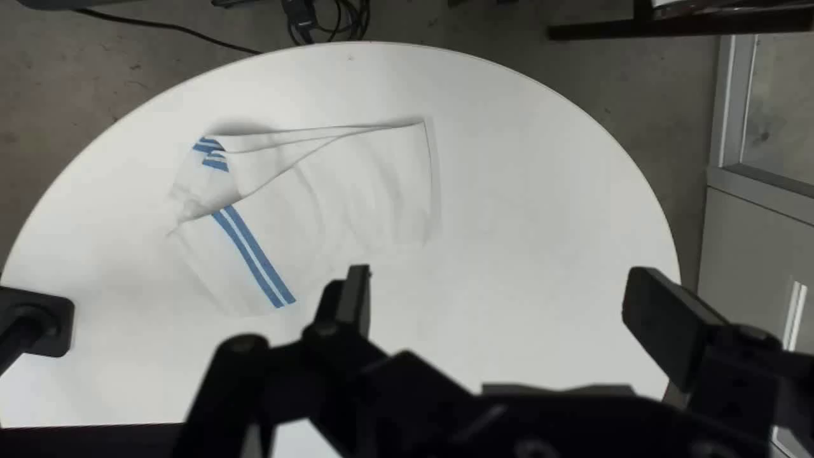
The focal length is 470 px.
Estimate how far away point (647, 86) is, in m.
1.369
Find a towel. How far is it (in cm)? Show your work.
Location: (301, 201)
Endpoints: (175, 229), (432, 212)
Apparent span = √((432 − 175)² + (229 − 212)²) = 258 px
Real span ≈ 27.7 cm
Distance = focal length × real span / apparent span = 470 × 27.7 / 258 = 50.5 cm
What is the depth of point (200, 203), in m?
0.511
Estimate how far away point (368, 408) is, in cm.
9.4
